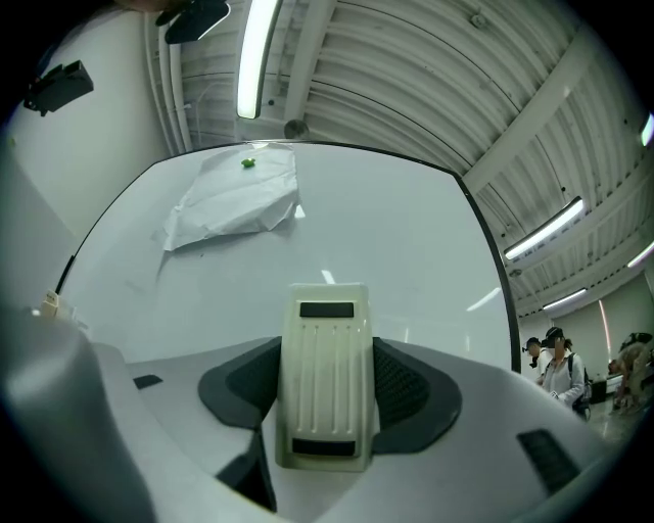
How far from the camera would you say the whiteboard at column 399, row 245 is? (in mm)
about 164 mm
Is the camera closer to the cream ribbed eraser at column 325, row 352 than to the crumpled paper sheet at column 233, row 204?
yes
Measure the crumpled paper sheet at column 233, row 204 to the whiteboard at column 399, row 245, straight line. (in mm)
about 216 mm
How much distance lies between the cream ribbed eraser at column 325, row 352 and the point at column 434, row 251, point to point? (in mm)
about 163 mm
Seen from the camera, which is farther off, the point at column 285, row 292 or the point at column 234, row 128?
the point at column 234, row 128
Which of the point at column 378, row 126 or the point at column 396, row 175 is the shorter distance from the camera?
the point at column 396, row 175
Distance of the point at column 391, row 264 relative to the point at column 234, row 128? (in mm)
about 1870 mm
